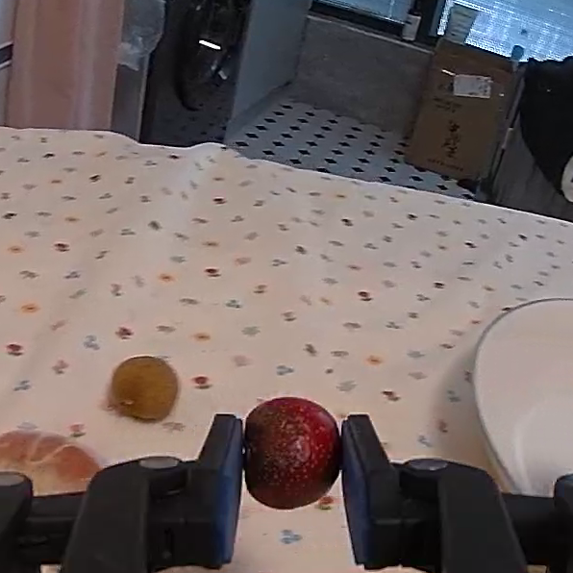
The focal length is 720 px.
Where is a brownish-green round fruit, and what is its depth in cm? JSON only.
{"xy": [145, 386], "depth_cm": 27.8}
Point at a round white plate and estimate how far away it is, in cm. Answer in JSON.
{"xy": [561, 368], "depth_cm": 34.8}
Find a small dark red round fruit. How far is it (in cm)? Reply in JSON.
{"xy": [289, 434], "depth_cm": 14.3}
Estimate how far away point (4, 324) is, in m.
0.313
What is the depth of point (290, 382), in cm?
32.1
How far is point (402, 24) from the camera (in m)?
2.704
